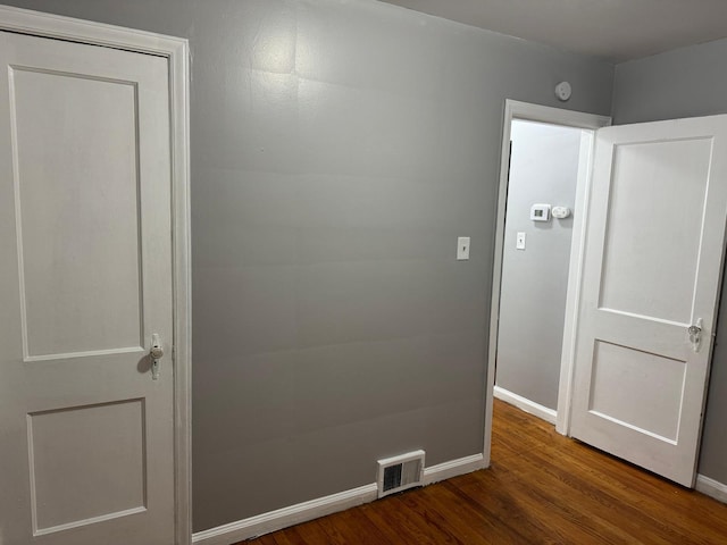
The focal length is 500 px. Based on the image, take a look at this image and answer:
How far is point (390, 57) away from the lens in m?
2.25

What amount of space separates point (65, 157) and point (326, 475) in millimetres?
1742

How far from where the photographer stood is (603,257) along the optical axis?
3018mm

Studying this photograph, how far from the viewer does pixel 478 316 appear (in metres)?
2.72

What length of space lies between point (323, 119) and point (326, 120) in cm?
2

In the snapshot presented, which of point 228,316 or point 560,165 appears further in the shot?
point 560,165

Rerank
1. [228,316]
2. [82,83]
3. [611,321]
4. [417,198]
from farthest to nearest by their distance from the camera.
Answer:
[611,321] > [417,198] > [228,316] > [82,83]

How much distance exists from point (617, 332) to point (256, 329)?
218 cm

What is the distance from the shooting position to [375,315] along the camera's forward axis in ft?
7.81

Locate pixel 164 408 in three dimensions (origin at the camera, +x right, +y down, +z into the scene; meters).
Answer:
(-0.79, 0.54, 1.96)

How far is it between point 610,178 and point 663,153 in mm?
308

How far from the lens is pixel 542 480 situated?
9.11ft

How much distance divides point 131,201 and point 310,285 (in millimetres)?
790

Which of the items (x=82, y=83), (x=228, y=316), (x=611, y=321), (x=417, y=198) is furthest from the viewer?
(x=611, y=321)

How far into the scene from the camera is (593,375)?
3.14 m

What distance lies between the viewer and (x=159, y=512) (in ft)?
6.59

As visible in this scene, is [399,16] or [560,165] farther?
[560,165]

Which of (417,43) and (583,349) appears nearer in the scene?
(417,43)

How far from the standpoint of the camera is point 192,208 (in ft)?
6.26

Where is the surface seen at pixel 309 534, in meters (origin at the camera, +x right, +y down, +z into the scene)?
(-0.24, 1.19, 2.24)

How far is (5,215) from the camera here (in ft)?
5.35

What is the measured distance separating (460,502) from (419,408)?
51 centimetres

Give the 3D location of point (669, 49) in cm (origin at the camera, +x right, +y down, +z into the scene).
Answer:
(169, -123, 273)
